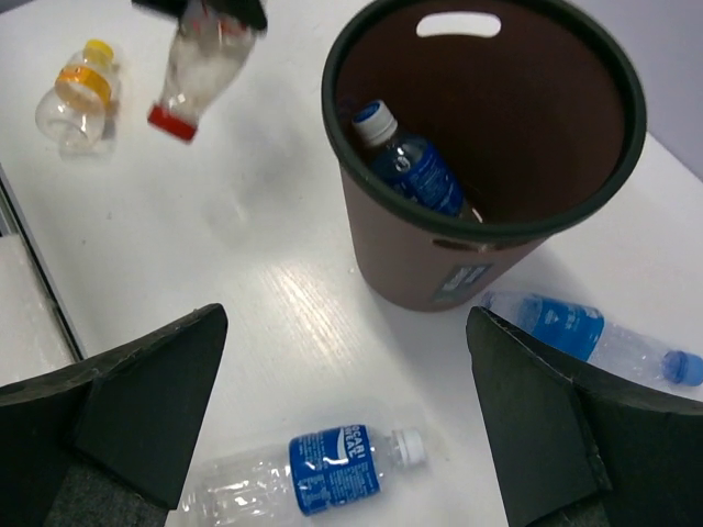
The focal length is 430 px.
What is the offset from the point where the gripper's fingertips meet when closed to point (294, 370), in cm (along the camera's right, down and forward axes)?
(-6.2, 9.3, 29.0)

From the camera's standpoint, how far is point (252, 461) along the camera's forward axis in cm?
40.9

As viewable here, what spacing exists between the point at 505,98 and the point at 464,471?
0.339m

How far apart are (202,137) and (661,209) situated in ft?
1.852

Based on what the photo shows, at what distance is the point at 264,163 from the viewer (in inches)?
20.69

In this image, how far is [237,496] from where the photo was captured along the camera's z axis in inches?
15.68

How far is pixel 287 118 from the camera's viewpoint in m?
0.550

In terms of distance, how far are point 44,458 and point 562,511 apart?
0.292 ft

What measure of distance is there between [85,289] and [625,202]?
0.628 m

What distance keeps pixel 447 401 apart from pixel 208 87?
0.365m

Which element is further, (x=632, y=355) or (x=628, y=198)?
(x=628, y=198)

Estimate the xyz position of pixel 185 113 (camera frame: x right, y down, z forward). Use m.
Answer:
(-0.154, -0.128, 0.374)

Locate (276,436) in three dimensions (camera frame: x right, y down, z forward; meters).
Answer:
(-0.083, 0.171, 0.417)

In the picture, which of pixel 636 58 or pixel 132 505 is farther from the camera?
pixel 636 58

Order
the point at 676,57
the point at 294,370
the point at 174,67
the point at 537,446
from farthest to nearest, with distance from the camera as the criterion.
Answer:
1. the point at 676,57
2. the point at 294,370
3. the point at 174,67
4. the point at 537,446

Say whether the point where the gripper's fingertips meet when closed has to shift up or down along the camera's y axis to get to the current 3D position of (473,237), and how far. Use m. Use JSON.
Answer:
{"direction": "up", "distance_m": 0.031}

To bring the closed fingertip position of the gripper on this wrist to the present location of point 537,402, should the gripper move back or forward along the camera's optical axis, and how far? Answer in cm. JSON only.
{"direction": "back", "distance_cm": 6.0}

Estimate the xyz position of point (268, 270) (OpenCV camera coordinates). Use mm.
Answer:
(-102, 11, 477)

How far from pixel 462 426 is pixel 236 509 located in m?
0.227

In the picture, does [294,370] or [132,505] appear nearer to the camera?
[132,505]

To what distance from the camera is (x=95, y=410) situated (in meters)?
0.077

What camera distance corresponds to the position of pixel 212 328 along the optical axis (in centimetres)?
13.6

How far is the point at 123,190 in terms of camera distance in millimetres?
513

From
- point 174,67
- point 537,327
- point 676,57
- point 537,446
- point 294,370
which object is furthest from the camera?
point 676,57

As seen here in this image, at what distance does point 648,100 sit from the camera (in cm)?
52.4

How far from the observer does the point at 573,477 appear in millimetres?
74

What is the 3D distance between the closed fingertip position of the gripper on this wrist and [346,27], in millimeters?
213
